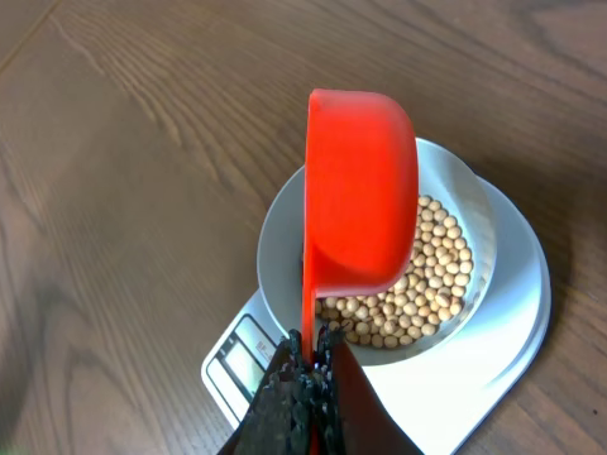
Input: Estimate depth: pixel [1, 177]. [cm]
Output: About 55.9cm.
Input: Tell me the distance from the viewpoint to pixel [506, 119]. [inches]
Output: It's roughly 10.9in from the lens.
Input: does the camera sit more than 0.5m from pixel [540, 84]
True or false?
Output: False.
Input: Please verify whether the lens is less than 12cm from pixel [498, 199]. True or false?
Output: False.
